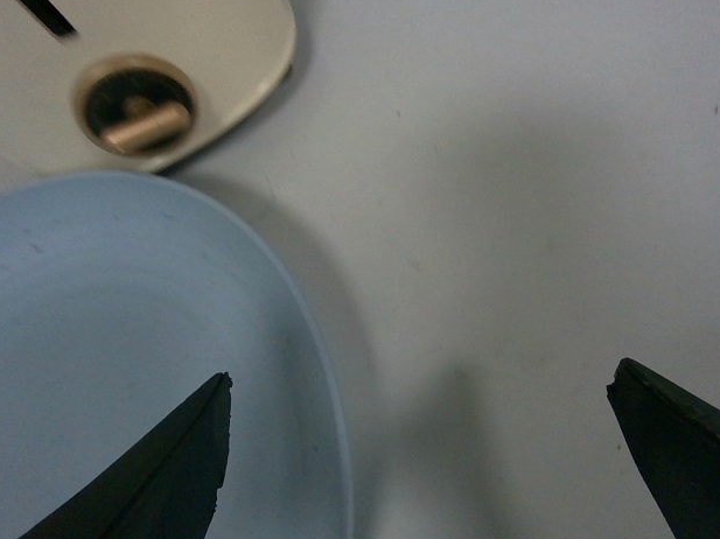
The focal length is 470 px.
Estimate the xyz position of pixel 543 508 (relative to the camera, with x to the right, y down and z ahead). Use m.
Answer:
(0.051, 0.066, 0.126)

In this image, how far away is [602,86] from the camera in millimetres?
174

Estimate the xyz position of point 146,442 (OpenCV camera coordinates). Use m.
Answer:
(-0.036, 0.029, 0.077)

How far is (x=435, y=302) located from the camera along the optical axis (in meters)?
0.156

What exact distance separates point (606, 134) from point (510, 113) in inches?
1.38

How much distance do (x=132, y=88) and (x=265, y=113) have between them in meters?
0.060

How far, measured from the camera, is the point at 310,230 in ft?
0.582

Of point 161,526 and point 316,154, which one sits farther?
point 316,154

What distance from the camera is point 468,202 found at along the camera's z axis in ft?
0.551

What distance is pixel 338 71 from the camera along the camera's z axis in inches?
8.15

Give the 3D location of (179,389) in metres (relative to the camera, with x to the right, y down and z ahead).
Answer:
(-0.062, 0.041, 0.158)

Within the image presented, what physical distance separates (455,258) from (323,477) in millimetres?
82

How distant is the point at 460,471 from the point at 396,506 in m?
0.021

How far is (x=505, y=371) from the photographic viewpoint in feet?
0.469

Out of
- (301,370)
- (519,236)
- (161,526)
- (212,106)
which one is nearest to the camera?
(161,526)

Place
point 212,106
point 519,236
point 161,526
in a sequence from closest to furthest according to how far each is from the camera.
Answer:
point 161,526 → point 519,236 → point 212,106

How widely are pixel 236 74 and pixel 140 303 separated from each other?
0.313 feet

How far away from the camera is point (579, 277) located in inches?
5.91

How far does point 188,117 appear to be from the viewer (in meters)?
0.173

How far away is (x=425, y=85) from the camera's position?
0.193m

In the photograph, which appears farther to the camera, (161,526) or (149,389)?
(149,389)

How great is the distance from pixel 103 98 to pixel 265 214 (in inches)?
2.66

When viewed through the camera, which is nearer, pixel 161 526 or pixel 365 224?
pixel 161 526
